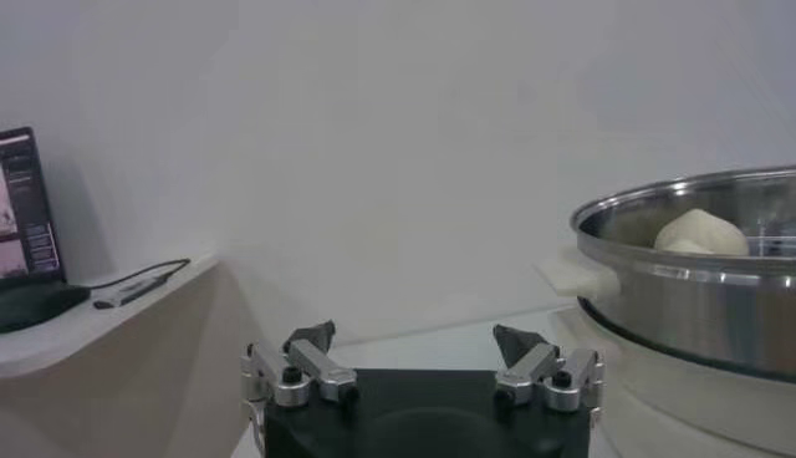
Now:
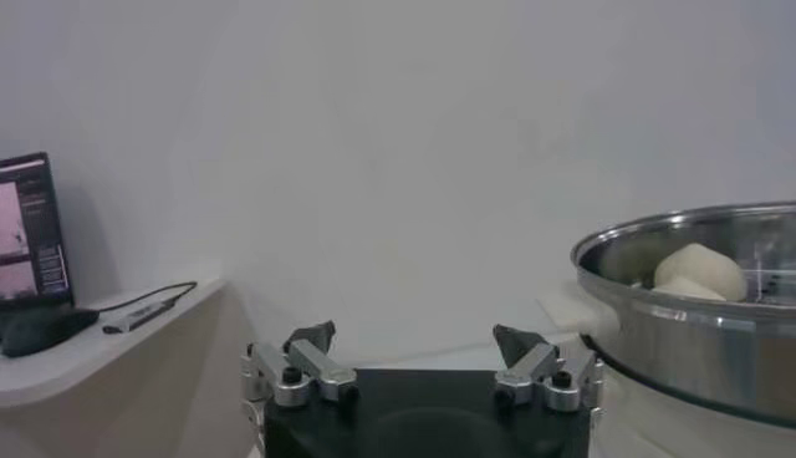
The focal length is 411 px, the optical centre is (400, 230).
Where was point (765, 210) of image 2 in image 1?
[769, 175]
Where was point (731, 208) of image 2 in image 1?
[733, 174]
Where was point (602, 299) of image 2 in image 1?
[602, 261]
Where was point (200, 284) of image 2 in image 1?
[194, 261]
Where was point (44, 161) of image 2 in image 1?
[29, 136]
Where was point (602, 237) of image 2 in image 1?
[602, 204]
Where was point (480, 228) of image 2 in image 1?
[477, 201]
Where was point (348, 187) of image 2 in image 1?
[343, 161]
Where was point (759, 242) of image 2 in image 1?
[762, 208]
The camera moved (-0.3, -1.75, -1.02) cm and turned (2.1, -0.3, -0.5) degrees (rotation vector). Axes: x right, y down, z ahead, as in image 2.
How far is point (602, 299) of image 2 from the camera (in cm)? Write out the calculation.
Match in image 1: (602, 261)
Lens distortion: small
Corrected for the turn = (602, 261) rotated by (-2.1, 0.3, 0.5) degrees = (605, 278)
Shift in y = 278 - 299 = -21 px
Pixels from centre = 278 - 230 = 48 px
Depth = (focal length × move down - pixels from centre × move ahead) / shift = (411 × (-1.75) - 48 × (-1.02)) / (-21) = (-719.25 - (-48.96)) / (-21) = -670.29 / (-21) = 31.9 cm
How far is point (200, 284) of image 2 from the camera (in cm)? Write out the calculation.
Match in image 1: (194, 261)
Lens distortion: small
Corrected for the turn = (194, 261) rotated by (-2.1, 0.3, 0.5) degrees = (196, 274)
Shift in y = 274 - 284 = -10 px
Pixels from centre = 274 - 230 = 44 px
Depth = (focal length × move down - pixels from centre × move ahead) / shift = (411 × (-1.75) - 44 × (-1.02)) / (-10) = (-719.25 - (-44.88)) / (-10) = -674.37 / (-10) = 67.4 cm
